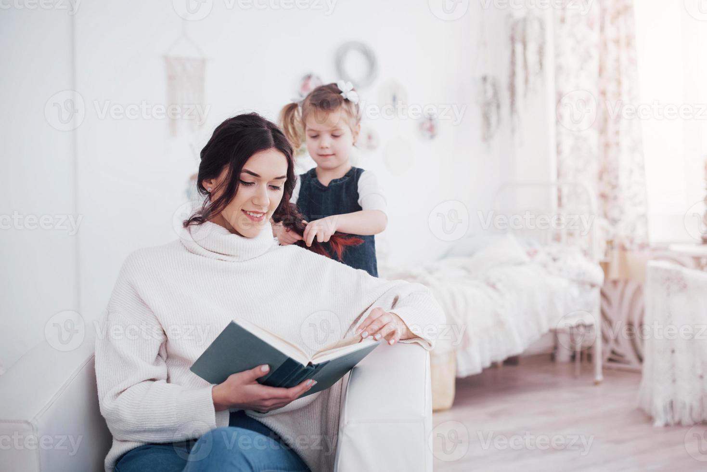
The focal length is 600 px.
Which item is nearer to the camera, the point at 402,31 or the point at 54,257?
the point at 54,257

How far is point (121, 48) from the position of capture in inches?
107

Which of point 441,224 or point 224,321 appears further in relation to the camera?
point 441,224

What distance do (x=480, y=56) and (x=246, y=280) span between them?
319 centimetres

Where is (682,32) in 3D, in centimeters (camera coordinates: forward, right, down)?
(349, 191, -118)

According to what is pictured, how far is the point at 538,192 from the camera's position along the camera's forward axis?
4.03m

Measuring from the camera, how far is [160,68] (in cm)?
280

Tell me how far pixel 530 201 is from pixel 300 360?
3.33 metres

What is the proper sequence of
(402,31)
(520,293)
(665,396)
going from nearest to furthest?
(665,396) → (520,293) → (402,31)

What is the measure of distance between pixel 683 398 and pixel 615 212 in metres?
1.44

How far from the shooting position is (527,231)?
3.97m

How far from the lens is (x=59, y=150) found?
8.53ft

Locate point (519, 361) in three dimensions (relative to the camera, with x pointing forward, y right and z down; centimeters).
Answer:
(368, 101, 77)

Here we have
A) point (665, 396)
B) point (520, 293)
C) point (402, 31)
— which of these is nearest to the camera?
point (665, 396)

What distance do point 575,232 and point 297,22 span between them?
206cm

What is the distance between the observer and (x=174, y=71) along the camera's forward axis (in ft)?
9.28

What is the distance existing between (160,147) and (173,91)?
27 cm

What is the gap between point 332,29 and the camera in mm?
3215

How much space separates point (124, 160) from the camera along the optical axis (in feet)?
9.02

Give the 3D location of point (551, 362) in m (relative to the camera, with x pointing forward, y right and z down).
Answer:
(3.72, 1.23, 0.78)

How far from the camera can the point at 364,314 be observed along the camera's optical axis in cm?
135

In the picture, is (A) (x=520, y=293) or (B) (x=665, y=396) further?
(A) (x=520, y=293)

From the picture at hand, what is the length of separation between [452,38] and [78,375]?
10.9ft
